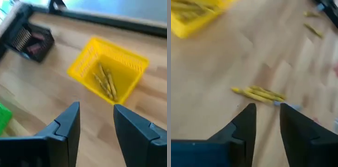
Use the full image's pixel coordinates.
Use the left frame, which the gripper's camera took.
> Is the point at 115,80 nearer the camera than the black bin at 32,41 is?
yes
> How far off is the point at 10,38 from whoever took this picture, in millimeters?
Depth: 514 mm.
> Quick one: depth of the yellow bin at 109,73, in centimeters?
It's about 36.5 cm away.
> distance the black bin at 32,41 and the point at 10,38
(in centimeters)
They're about 6.9 cm apart.
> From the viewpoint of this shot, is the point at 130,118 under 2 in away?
no
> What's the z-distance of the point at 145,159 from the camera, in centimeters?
Around 6.3 cm.
